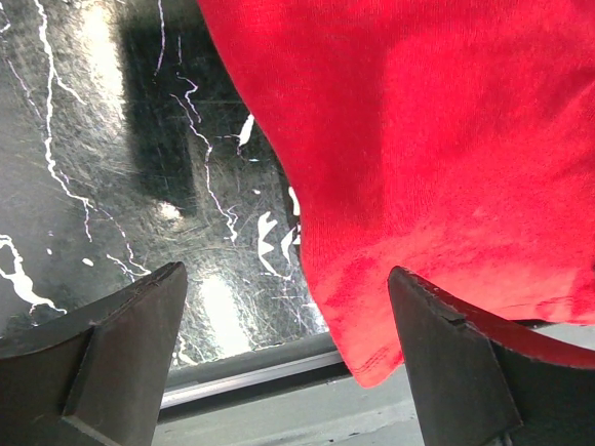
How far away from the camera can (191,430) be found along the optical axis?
0.798 feet

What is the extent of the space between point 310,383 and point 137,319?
164 millimetres

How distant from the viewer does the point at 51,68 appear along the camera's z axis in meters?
0.126

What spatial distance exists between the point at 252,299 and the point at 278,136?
88 mm

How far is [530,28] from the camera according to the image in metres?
0.136

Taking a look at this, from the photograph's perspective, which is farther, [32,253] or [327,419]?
[327,419]

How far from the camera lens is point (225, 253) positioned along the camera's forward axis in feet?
0.585

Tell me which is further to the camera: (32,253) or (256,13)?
(32,253)

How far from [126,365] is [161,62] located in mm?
95

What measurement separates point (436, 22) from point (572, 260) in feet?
0.488

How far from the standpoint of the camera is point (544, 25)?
136mm

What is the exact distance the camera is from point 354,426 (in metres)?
0.271

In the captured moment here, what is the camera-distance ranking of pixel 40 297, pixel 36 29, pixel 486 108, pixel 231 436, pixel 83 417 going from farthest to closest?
pixel 231 436, pixel 40 297, pixel 486 108, pixel 36 29, pixel 83 417

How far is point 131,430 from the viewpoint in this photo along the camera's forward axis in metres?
0.099

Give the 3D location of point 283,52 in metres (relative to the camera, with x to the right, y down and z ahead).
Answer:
(-0.004, -0.054, 0.127)

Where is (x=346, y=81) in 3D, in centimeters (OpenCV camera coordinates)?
(1.6, -4.7, 13.4)

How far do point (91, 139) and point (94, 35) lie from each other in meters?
0.035

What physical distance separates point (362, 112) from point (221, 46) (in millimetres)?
52

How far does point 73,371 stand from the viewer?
7.2 centimetres

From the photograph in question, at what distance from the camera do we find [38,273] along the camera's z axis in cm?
16.7

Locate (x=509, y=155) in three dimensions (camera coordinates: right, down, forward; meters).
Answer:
(0.089, -0.028, 0.167)

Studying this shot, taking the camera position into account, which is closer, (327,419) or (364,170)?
(364,170)

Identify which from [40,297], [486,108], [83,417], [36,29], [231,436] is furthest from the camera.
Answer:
[231,436]
